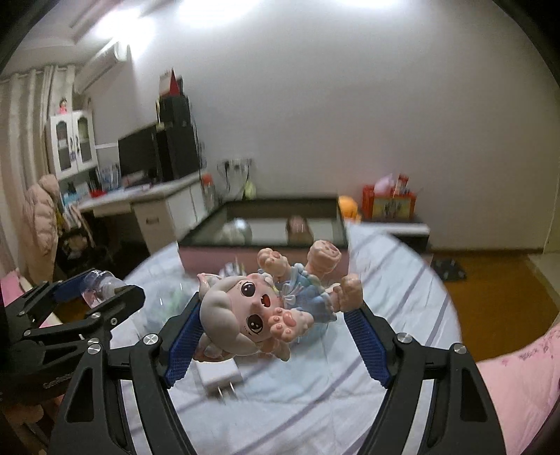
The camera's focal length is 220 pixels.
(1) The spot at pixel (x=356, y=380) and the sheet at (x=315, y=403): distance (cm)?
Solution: 4.5
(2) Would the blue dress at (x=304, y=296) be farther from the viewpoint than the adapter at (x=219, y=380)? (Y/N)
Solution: N
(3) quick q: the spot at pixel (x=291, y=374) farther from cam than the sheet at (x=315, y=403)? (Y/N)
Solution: Y
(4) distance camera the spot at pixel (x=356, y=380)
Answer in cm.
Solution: 16.2
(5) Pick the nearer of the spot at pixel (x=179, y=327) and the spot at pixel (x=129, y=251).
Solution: spot at pixel (x=179, y=327)
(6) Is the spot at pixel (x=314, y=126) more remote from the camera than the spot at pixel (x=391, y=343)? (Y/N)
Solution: Y
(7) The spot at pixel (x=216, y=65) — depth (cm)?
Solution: 110.9
